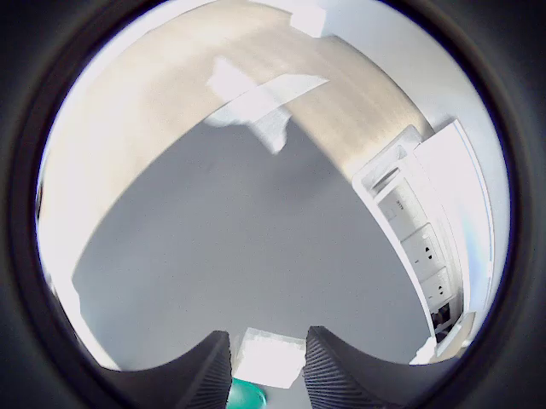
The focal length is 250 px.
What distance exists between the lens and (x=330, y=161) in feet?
0.60

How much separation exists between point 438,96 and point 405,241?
0.21 meters

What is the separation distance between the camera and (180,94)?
18.2 cm

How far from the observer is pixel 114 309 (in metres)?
0.16

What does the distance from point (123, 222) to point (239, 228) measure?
11.0 cm

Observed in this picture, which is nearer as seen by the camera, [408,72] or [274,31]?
[408,72]

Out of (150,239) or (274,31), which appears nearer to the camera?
(150,239)

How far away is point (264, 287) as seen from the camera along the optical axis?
175 mm

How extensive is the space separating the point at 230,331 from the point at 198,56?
27.2 cm

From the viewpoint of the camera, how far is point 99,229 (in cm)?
16.8

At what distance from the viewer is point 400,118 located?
0.627 ft

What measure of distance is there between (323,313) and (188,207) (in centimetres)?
13.6

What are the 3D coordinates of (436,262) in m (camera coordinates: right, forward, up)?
(0.245, 0.268, -0.078)

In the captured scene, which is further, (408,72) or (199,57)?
(199,57)

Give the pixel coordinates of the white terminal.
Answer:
[267,359]

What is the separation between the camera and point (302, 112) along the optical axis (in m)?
0.18

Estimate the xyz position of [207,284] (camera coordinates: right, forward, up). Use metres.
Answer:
(-0.052, 0.172, -0.056)

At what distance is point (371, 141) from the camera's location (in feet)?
0.61
